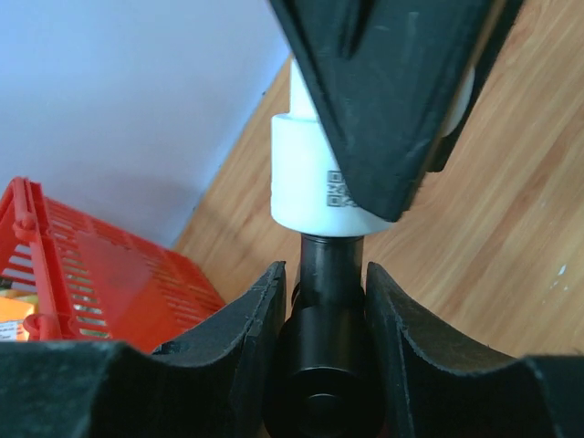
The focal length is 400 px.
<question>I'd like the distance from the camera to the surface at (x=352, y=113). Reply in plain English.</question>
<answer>8.5 centimeters, roughly.</answer>
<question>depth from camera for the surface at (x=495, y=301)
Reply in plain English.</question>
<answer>It's about 29.5 centimeters away.</answer>
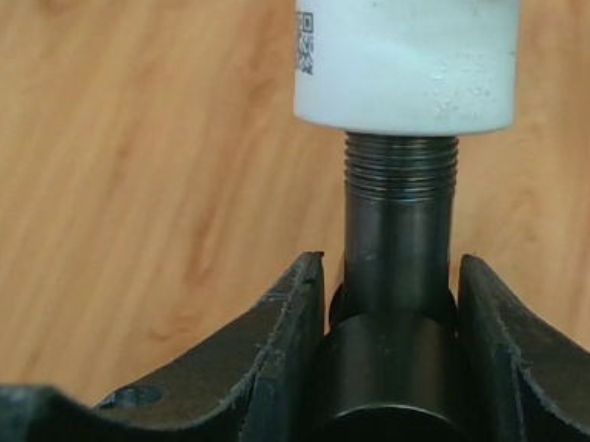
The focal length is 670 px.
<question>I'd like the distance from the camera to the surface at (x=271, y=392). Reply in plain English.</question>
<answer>8.4 centimeters, roughly.</answer>
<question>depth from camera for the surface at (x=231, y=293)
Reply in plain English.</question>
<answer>It's about 42.9 centimeters away.</answer>
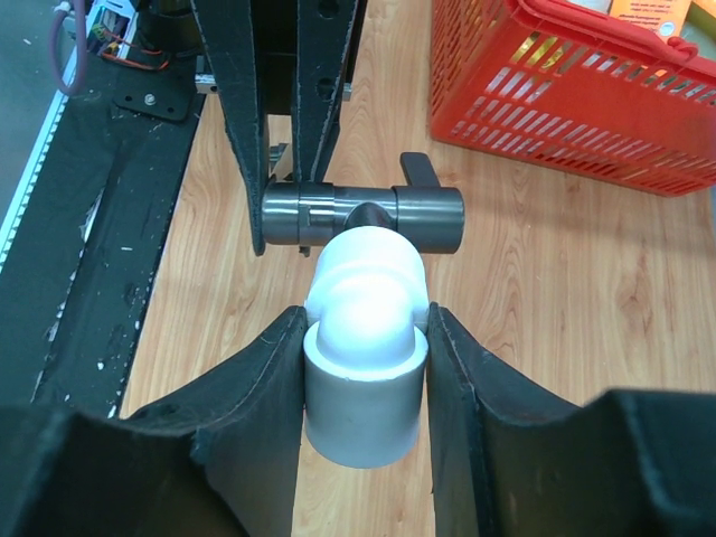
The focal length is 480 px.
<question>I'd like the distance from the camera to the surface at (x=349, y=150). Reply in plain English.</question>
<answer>53.8 centimeters, roughly.</answer>
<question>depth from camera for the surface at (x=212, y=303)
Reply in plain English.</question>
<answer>It's about 45.1 centimeters away.</answer>
